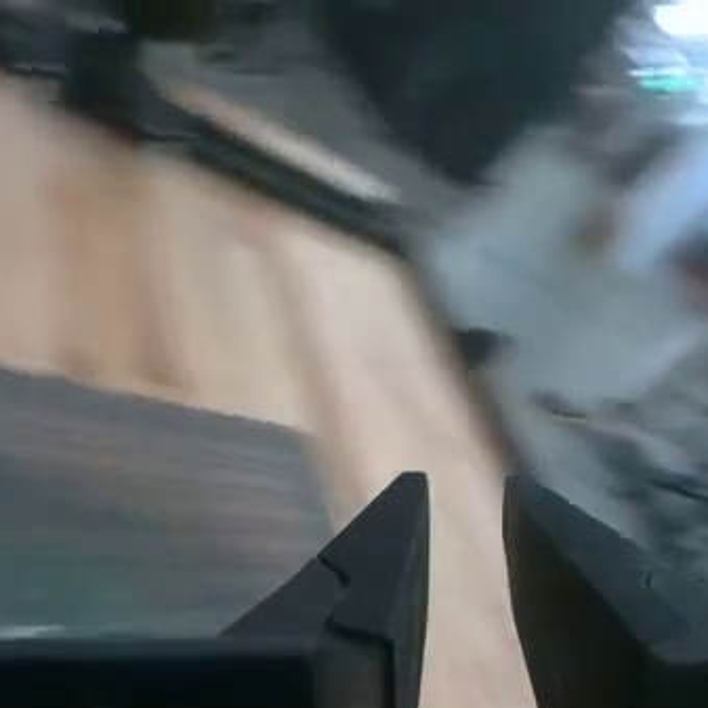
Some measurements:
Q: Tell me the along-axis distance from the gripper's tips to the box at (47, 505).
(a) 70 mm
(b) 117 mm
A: b
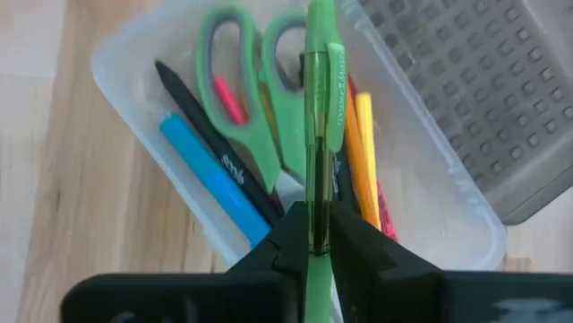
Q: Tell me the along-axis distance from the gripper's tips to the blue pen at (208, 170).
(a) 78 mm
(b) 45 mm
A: b
